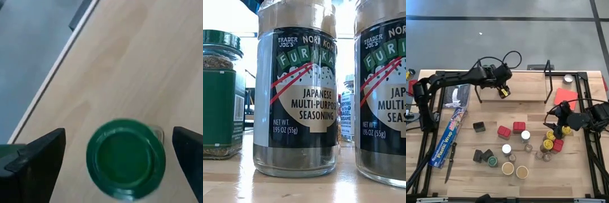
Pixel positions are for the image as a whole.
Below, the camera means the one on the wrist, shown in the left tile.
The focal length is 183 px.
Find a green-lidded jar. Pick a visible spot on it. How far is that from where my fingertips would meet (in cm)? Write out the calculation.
Where the fingertips would meet: pixel (117, 134), depth ≈ 11.0 cm
Green-lidded jar: pixel (126, 158), depth ≈ 9.7 cm
Ahead = object depth - fingertip depth = 9.7 - 11.0 = -1.3 cm
Right of the fingertips ≈ 0.3 cm
Down from the fingertips ≈ 1.0 cm
Distance = √(ahead² + right² + down²) = √((-1.3)² + 0.3² + 1.0²) = 1.7 cm
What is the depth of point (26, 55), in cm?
137.5
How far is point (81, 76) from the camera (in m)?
0.236
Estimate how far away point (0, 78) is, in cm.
140.5
